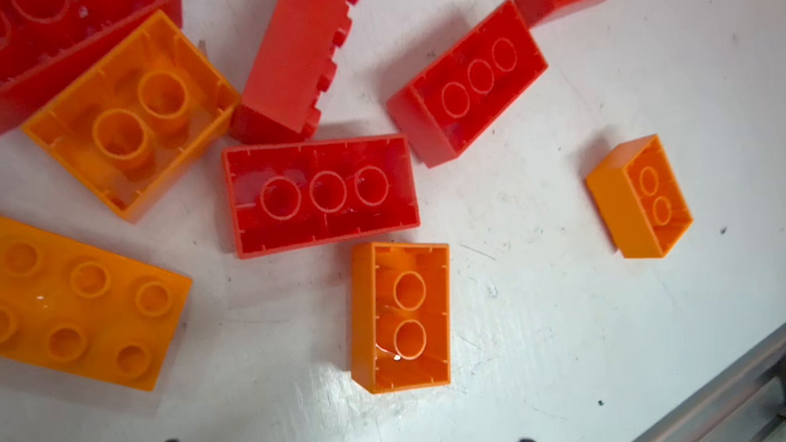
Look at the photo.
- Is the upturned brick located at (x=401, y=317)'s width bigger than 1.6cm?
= Yes
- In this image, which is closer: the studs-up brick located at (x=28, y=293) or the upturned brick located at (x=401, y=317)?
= studs-up brick
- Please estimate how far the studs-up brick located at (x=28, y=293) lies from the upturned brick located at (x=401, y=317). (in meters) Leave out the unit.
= 0.111
